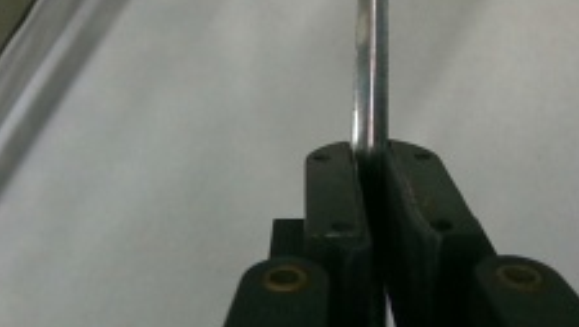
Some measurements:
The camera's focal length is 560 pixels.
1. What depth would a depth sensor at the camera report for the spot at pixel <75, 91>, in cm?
Depth: 16.6 cm.
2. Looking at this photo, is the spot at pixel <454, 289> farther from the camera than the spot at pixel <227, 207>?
No
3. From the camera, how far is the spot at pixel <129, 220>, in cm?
Estimated at 16.2 cm.
